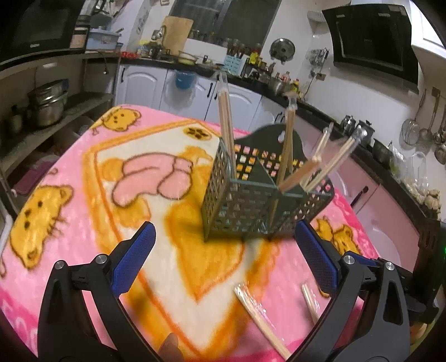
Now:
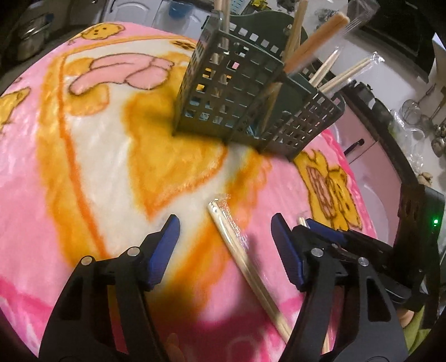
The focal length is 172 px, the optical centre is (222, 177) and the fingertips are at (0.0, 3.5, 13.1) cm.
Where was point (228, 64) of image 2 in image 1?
[239, 197]
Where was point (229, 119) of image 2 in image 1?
[244, 227]
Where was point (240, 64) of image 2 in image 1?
[247, 196]
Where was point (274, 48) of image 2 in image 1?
[272, 155]
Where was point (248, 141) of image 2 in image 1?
[260, 235]
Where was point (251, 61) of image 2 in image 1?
[255, 193]
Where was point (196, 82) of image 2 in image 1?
[218, 212]
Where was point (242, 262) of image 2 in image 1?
[259, 321]
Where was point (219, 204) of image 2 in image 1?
[242, 288]
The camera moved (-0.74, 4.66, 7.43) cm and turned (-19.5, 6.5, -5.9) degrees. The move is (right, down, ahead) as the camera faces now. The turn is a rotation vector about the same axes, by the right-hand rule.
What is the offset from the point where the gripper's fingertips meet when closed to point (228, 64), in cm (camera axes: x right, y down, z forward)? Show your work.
Same point in image 1: (239, 197)
Lens distortion: too large to triangulate
Depth by eye ≈ 11.5 cm
Right of the camera ≈ 0.4 cm
Down from the camera ≈ -8.9 cm
From the fingertips = (right, down, depth) − fingertips = (0.4, -8.9, 11.5) − (0.0, 3.5, 13.1) = (0.4, -12.4, -1.6) cm
Between the fingers? no
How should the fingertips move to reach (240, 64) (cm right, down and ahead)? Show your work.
Same point in image 1: (247, 196)
Lens distortion: too large to triangulate
Depth by eye ≈ 11.3 cm
Right of the camera ≈ 1.4 cm
Down from the camera ≈ -8.9 cm
From the fingertips = (right, down, depth) − fingertips = (1.4, -8.9, 11.3) − (0.0, 3.5, 13.1) = (1.4, -12.4, -1.8) cm
Between the fingers? no
